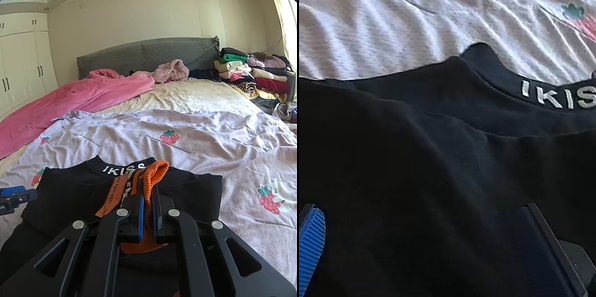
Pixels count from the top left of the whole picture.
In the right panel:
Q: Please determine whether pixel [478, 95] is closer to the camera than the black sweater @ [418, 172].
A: No.
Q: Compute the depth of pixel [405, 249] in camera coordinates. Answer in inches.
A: Around 6 inches.
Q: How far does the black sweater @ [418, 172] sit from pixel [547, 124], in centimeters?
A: Estimated: 12 centimeters.
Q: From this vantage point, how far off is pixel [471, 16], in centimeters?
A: Approximately 32 centimeters.
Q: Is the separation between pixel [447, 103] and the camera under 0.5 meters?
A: Yes.
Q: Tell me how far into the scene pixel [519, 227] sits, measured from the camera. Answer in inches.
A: The camera is 4 inches from pixel [519, 227].
